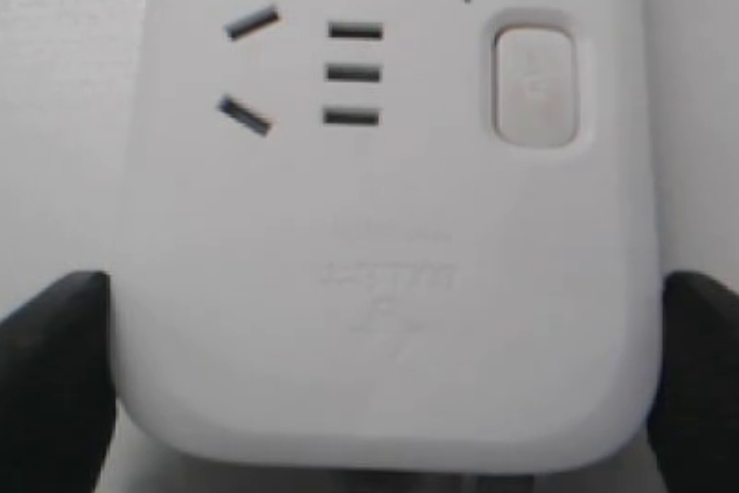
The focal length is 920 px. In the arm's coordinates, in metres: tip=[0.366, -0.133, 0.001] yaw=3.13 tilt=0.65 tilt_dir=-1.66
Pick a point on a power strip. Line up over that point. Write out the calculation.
Power strip: pixel (385, 137)
Where the gripper would land: (393, 375)
Gap right in the picture ≈ -0.001 m
Gap up in the picture ≈ 0.029 m
Picture right, in the arm's axes = (cos(yaw), sin(yaw)) = (cos(3.13), sin(3.13)) = (-1.000, 0.012)
Picture up, in the arm's axes = (-sin(yaw), cos(yaw)) = (-0.012, -1.000)
Move = gap right × picture right + gap up × picture up = -0.001 × (-1.000, 0.012) + 0.029 × (-0.012, -1.000) = (0.001, -0.029) m
Goal = tip + move = (0.366, -0.133) + (0.001, -0.029) = (0.367, -0.162) m
Length of the move = √(0.001² + (-0.029)²) = 0.029 m
Already lined up (within 0.02 m)? 0.029 ≥ 0.02, so no
